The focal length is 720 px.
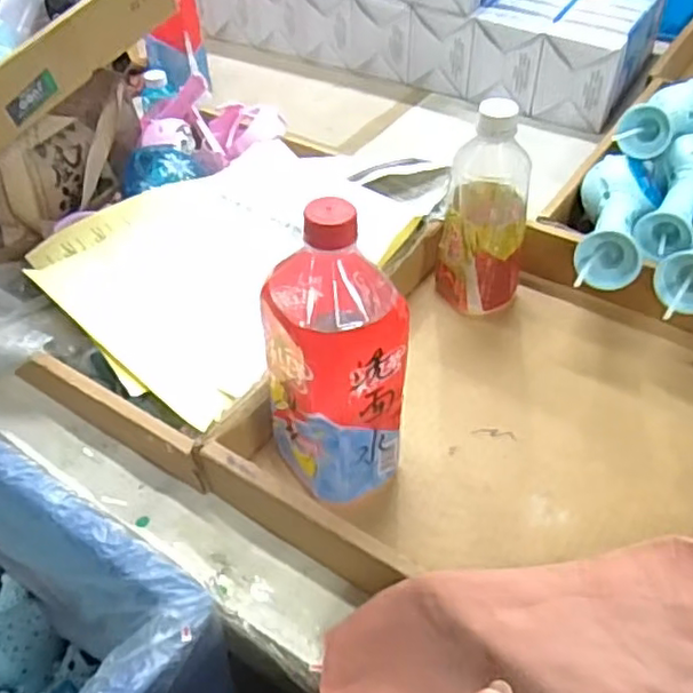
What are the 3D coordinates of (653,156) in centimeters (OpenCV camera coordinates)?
(29.3, -18.2, 68.9)

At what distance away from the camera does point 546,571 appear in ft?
1.408

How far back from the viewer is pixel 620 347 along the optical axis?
628 millimetres

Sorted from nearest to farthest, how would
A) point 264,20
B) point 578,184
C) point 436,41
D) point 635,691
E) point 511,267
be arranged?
point 635,691 < point 511,267 < point 578,184 < point 436,41 < point 264,20

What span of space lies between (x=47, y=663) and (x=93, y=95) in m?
0.530

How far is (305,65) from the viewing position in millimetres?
1062

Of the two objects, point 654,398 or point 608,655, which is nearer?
point 608,655

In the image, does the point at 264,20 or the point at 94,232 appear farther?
the point at 264,20

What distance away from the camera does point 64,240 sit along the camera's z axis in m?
0.645

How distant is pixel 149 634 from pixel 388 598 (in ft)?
0.470

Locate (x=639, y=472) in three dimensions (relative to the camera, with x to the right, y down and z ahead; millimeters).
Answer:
(216, 93, 531)

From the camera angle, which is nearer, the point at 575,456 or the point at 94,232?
the point at 575,456

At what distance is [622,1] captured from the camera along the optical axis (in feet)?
2.900

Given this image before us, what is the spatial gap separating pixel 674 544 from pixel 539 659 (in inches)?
4.82

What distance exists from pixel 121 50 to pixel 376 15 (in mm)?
418

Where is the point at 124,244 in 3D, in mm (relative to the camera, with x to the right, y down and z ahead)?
(-200, -92, 641)

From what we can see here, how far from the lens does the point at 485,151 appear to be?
0.580 m

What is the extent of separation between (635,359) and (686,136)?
0.949 feet

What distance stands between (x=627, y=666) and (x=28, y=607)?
554 millimetres

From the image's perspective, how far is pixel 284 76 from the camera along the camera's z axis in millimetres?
1049

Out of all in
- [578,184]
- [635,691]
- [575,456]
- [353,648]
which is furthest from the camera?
[578,184]

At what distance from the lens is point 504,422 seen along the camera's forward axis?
56.6 cm

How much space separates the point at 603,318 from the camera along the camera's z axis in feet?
2.158
